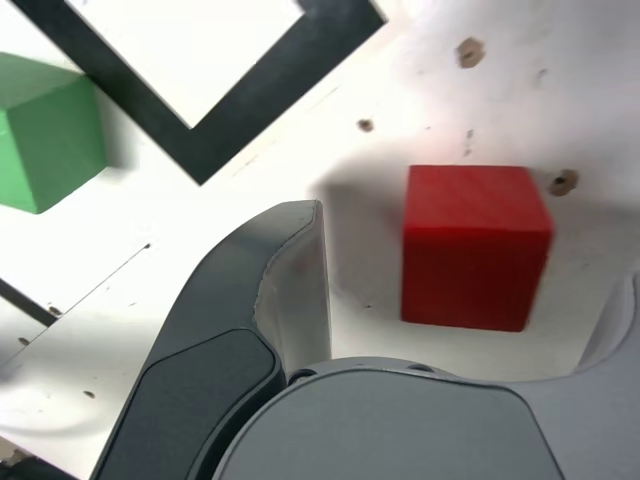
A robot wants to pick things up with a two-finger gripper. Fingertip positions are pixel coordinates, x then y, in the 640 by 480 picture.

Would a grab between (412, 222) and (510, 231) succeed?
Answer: No

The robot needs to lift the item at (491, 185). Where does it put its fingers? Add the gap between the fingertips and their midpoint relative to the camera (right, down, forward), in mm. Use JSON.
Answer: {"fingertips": [[372, 223], [557, 231]], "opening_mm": 62, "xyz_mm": [50, -5, 137]}

